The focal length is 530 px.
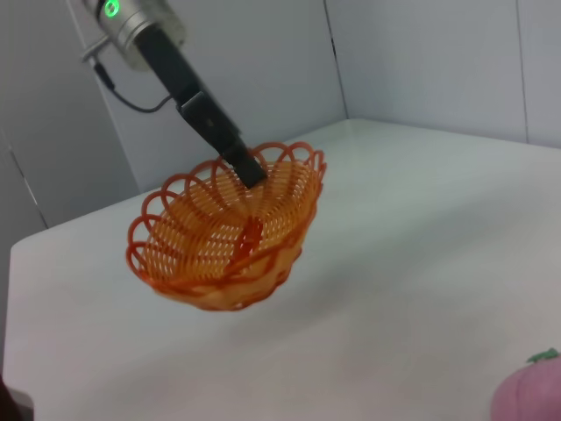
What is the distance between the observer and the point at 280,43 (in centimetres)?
89.3

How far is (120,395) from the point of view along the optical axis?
1.256 feet

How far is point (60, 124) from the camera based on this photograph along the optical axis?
42.83 inches

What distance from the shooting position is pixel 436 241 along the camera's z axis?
467 millimetres

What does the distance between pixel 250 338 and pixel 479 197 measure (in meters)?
0.272

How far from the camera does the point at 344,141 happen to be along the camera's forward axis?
84.4 centimetres

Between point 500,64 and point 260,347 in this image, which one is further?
point 500,64

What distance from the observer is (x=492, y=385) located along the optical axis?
30.0 centimetres

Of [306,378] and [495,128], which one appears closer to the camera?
[306,378]

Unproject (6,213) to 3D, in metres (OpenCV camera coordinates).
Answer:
(-0.586, 0.004, 1.124)

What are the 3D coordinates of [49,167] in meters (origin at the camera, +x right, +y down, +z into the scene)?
(-0.491, -0.091, 1.111)

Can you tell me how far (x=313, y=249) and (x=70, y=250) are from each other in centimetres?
35.6

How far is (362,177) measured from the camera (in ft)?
2.185

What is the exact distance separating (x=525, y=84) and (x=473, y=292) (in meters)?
0.323

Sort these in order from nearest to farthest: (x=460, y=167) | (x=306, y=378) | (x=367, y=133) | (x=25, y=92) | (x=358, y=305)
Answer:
(x=306, y=378) → (x=358, y=305) → (x=460, y=167) → (x=367, y=133) → (x=25, y=92)

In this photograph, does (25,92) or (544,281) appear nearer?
(544,281)

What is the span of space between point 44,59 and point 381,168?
73.4 cm

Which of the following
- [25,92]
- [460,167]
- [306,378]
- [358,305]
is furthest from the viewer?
[25,92]

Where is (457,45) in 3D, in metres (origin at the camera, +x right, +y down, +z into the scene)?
(0.214, -0.208, 0.670)

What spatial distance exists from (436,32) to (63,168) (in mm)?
798

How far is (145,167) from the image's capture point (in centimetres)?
86.5

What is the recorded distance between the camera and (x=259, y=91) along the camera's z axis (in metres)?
0.902

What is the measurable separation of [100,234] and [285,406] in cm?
48.1
